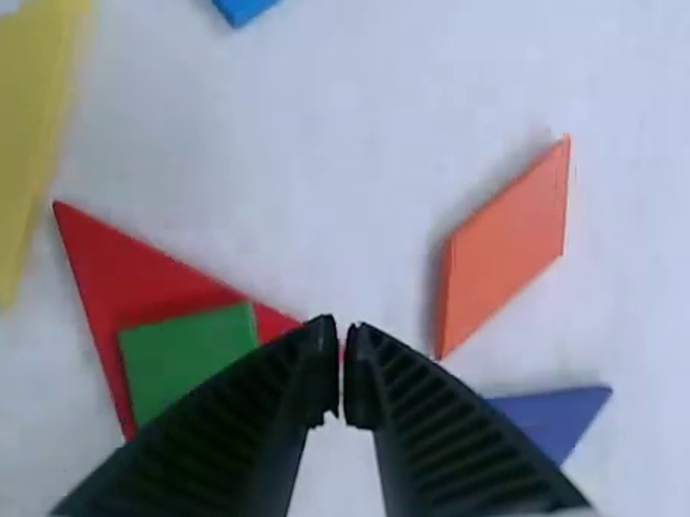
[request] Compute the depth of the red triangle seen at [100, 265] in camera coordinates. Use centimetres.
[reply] about 20.5 cm
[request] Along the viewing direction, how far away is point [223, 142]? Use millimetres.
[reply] about 215 mm
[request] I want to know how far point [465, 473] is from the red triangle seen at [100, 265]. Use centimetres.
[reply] about 14.6 cm
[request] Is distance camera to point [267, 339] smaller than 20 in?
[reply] yes
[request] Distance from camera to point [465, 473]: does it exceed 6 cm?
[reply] yes
